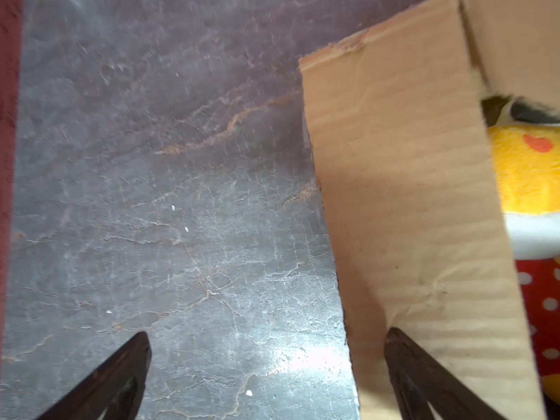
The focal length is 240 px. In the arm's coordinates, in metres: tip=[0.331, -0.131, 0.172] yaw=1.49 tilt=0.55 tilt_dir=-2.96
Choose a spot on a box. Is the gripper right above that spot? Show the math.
Box: at (397, 85)
Spot straight below the gripper: (289, 269)
Error right in the picture ≈ 0.054 m
Error up in the picture ≈ 0.097 m
Picture right, in the arm's axes = (cos(yaw), sin(yaw)) = (cos(1.49), sin(1.49)) = (0.081, 0.997)
Picture up, in the arm's axes = (-sin(yaw), cos(yaw)) = (-0.997, 0.081)
Move = error right × picture right + error up × picture up = 0.054 × (0.081, 0.997) + 0.097 × (-0.997, 0.081) = (-0.092, 0.062) m
New position = tip + move = (0.331, -0.131) + (-0.092, 0.062) = (0.239, -0.069) m
Distance to move = √((-0.092)² + 0.062²) = 0.111 m
Lined up (within 0.02 m)? 0.111 ≥ 0.02, so no
